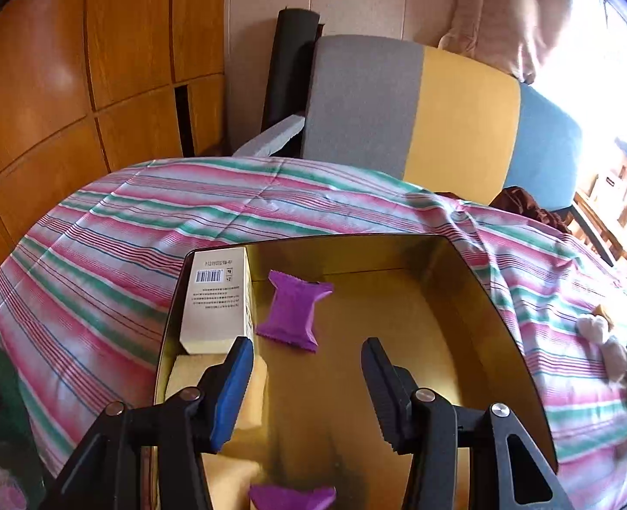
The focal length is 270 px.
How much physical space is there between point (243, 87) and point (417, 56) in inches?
32.27

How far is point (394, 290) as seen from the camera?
277 mm

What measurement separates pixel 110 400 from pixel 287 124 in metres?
0.855

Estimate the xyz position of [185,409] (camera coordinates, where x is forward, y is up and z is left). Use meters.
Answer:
(0.063, -0.046, 0.038)

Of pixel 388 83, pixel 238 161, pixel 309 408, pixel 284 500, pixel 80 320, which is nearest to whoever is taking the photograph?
pixel 284 500

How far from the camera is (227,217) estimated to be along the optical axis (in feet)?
1.199

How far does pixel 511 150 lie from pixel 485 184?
0.173 m

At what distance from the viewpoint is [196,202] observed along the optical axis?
39.4 cm

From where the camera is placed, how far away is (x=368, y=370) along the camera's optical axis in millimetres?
100

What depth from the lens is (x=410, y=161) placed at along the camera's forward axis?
0.843 metres

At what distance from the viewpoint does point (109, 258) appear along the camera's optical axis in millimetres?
295

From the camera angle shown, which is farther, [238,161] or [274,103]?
[274,103]

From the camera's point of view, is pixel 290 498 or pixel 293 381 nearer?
pixel 290 498

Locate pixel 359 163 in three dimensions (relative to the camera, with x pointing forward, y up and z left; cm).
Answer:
(90.3, 32.7, -16.6)

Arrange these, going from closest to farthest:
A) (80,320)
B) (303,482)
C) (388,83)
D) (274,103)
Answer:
(303,482) < (80,320) < (388,83) < (274,103)

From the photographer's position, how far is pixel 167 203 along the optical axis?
1.297 feet

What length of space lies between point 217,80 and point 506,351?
135.8cm

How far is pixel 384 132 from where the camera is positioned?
82.4 cm

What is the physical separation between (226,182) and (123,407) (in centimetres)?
42.7

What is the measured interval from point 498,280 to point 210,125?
1214mm

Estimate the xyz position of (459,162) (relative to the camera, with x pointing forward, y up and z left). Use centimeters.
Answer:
(78.8, 32.9, -50.9)

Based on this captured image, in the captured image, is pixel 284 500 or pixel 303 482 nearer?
pixel 284 500

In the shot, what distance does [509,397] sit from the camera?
0.162 m
